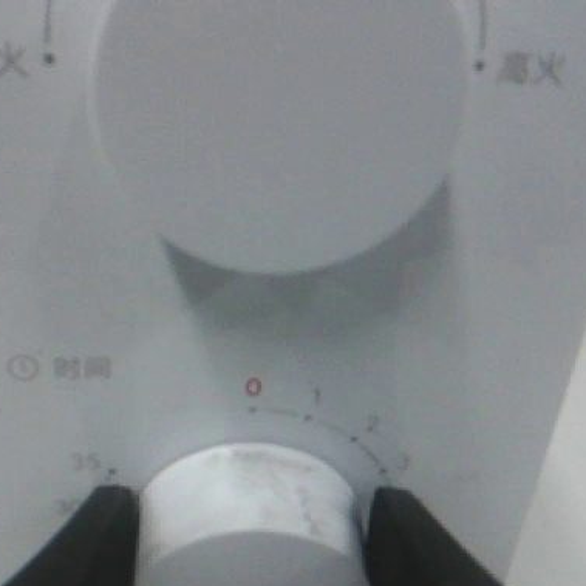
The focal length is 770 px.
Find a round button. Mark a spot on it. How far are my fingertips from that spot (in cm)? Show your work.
Where the fingertips would meet: at (250, 544), depth ≈ 12.0 cm
Round button: at (274, 132), depth ≈ 7.6 cm
Ahead = object depth - fingertip depth = 7.6 - 12.0 = -4.4 cm
Right of the fingertips ≈ 0.2 cm
Down from the fingertips ≈ -5.2 cm
Distance = √(ahead² + right² + down²) = √((-4.4)² + 0.2² + (-5.2)²) = 6.8 cm
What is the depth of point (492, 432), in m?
0.118
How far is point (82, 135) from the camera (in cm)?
9.0
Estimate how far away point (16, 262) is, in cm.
9.9
